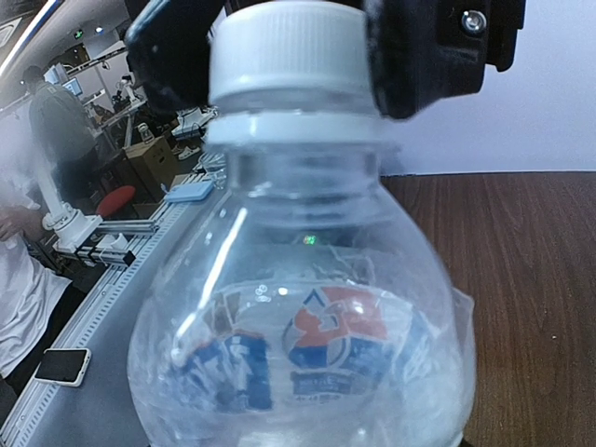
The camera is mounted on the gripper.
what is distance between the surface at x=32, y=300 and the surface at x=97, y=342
roughly 39.7 cm
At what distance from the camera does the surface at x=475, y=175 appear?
roughly 55.7 cm
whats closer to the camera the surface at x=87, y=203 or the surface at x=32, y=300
the surface at x=32, y=300
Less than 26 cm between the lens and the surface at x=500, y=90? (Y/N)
N
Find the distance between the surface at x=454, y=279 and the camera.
roughly 39.7 cm
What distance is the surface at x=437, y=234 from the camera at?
roughly 47.3 cm
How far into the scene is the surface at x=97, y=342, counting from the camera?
roughly 48.2 cm
